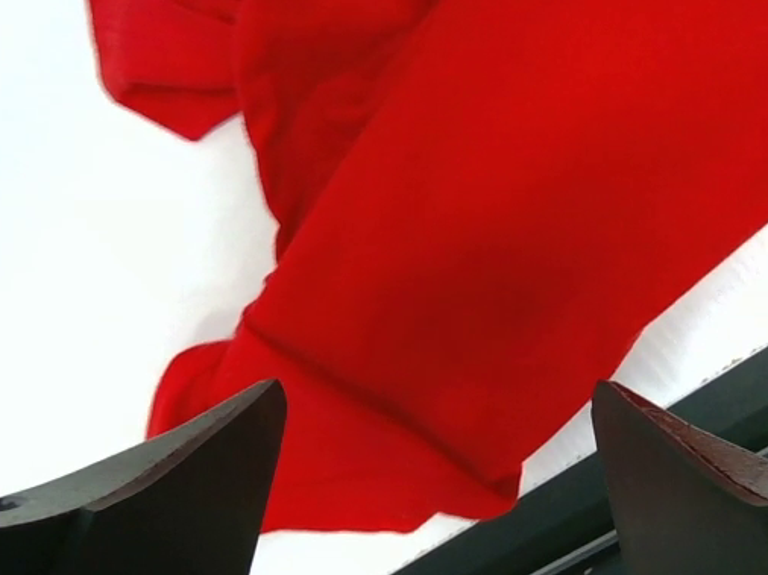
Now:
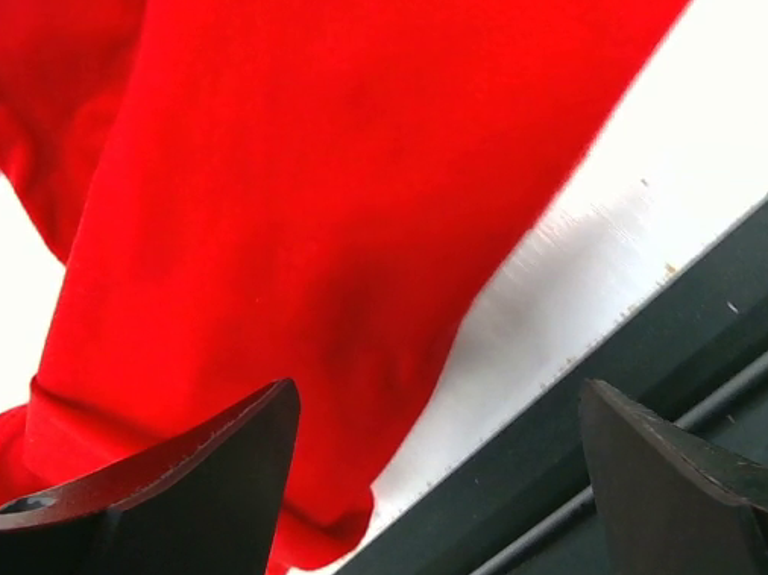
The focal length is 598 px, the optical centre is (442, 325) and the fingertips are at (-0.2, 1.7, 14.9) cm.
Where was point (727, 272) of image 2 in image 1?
out of view
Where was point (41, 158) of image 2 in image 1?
[282, 125]
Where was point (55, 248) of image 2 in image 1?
[273, 206]
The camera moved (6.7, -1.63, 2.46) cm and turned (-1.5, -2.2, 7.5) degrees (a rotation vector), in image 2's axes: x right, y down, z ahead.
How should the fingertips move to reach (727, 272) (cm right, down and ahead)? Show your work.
Match in image 1: out of view, so can't triangulate
Depth ~ 14.9 cm
Right of the camera = (x - centre x) * depth / focal length = (727 - 442) * 14.9 / 598 = 7.1 cm
Down from the camera = (y - centre y) * depth / focal length = (272 - 325) * 14.9 / 598 = -1.3 cm
Offset = (right, down, depth) - fingertips = (7.1, -1.3, 14.9) - (-0.2, 1.7, 14.9) = (7.3, -3.0, 0.0) cm
Between the fingers? no
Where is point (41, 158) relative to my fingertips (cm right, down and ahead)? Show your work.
Match in image 1: (282, 125)
Lens distortion: small
Corrected for the turn = (282, 125) rotated by (1.5, 2.2, -7.5) degrees = (279, 131)
Parallax in x = 279 - 41 = 238 px
Pixels from centre = 279 - 442 = -163 px
Depth = (focal length * move right - pixels from centre * move ahead) / parallax = (598 * 6.7 - (-163) * 2.46) / 238 = (4006.6 - (-400.98)) / 238 = 4407.58 / 238 = 18.5 cm
Right of the camera ~ -12.6 cm
Down from the camera ~ -5.2 cm
Offset = (right, down, depth) - fingertips = (-12.6, -5.2, 18.5) - (-0.2, 1.7, 14.9) = (-12.4, -6.9, 3.6) cm
Between the fingers? no
